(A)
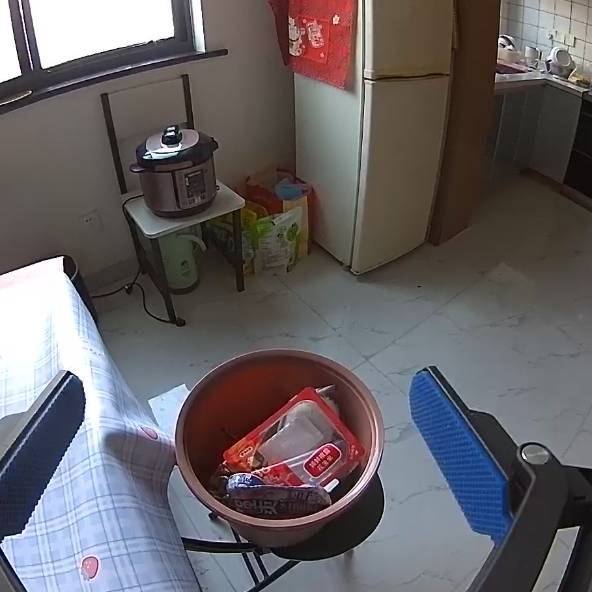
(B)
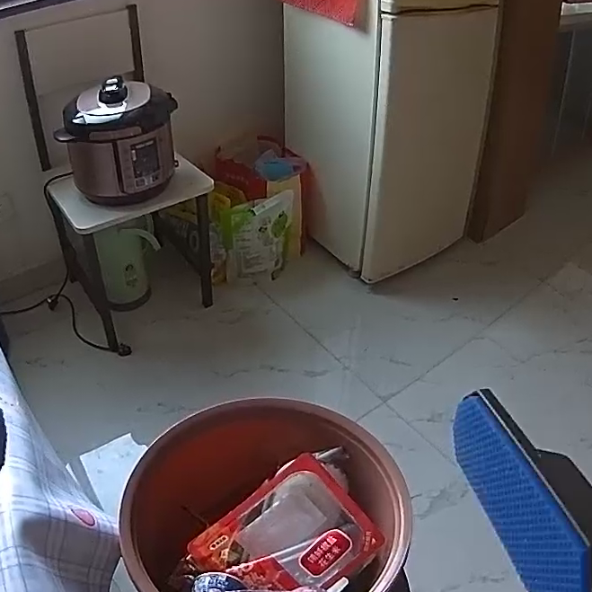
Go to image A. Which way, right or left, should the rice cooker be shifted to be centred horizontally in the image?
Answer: right
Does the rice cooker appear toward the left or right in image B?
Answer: left
